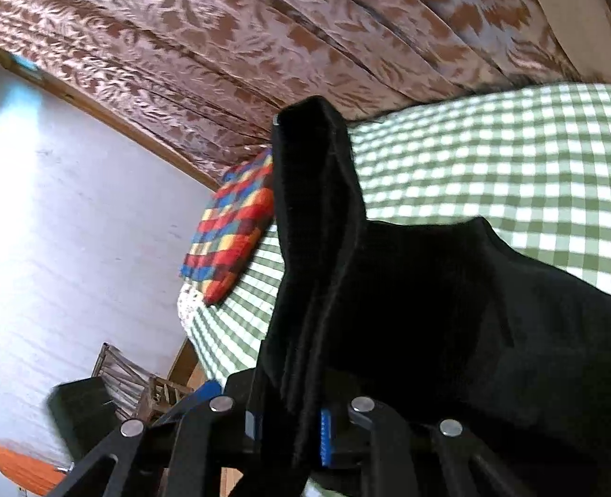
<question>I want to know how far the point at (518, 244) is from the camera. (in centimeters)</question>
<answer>approximately 20.2 centimeters</answer>
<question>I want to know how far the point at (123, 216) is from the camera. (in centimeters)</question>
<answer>approximately 153.4 centimeters</answer>
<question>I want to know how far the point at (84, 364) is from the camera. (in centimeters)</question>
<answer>approximately 136.6 centimeters</answer>
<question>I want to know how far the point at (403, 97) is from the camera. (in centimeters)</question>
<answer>approximately 42.4 centimeters</answer>
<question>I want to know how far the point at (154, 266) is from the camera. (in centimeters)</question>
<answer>approximately 166.7 centimeters</answer>
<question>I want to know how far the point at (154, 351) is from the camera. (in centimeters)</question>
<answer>approximately 167.3 centimeters</answer>
